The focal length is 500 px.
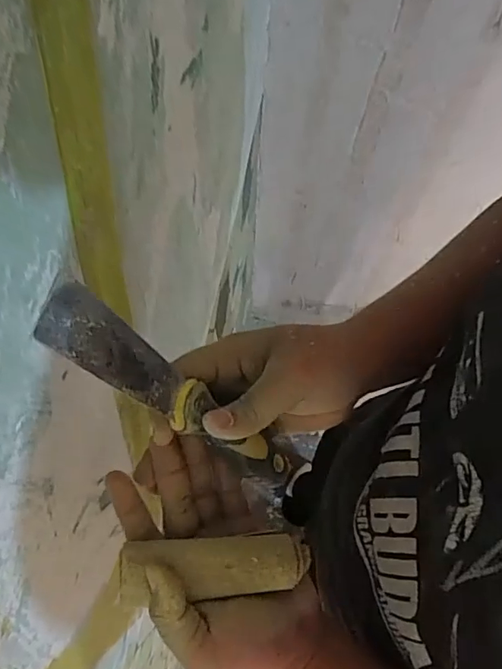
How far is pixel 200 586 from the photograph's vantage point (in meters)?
0.26

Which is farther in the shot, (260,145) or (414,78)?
(260,145)

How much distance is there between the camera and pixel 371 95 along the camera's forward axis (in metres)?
0.93

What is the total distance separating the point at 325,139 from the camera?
1.05 m

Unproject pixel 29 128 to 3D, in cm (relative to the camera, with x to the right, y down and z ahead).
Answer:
(-8.1, -7.1, 19.5)

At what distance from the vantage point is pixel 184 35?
0.38 meters

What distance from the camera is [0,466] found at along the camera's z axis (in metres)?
0.20

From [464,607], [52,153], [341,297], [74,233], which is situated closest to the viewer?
[464,607]

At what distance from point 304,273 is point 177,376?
3.993 ft

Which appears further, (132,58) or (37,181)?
(132,58)

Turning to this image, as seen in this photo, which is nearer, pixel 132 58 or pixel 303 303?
pixel 132 58

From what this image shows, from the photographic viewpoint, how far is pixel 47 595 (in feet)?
0.89

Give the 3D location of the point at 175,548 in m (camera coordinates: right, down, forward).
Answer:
(-0.044, 0.123, 0.263)

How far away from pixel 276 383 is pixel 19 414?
13.5 centimetres

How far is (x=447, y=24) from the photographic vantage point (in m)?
0.86

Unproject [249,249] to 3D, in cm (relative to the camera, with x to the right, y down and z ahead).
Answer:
(-0.9, -20.5, 138.8)

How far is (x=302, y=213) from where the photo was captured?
1.22 metres

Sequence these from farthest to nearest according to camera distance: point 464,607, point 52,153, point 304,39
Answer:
1. point 304,39
2. point 52,153
3. point 464,607

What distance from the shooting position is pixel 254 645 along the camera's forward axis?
245 mm

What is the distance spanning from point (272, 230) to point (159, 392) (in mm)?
1072

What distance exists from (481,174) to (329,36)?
39.2cm

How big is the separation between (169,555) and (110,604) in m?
0.24

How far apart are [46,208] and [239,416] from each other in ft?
0.46
